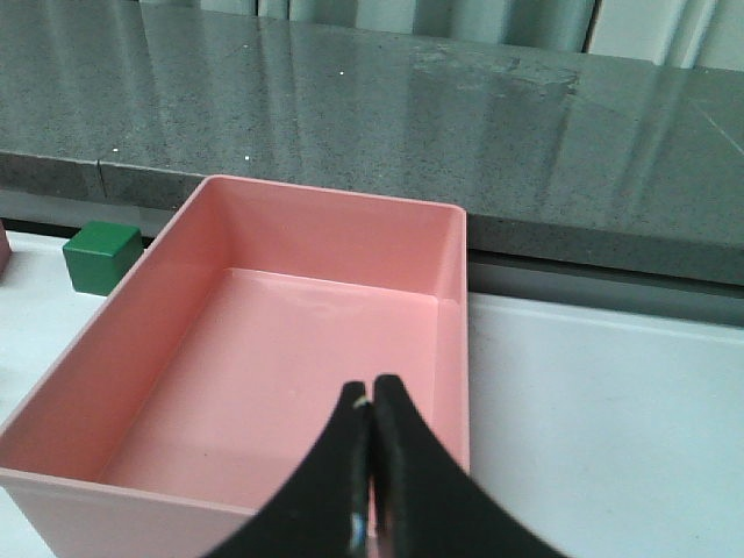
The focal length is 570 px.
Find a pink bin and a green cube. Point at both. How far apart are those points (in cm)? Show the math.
Pink bin: at (277, 293), depth ≈ 53.9 cm
Green cube: at (101, 252), depth ≈ 50.2 cm
Offset in the image plane ≈ 15.1 cm
Depth offset = 53.9 - 50.2 = 3.7 cm
Total distance = √(offset in the image plane² + depth offset²) = √(15.1² + 3.7²) = 15.5 cm
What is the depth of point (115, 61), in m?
0.788
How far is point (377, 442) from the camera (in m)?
0.092
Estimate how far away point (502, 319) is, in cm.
54.3
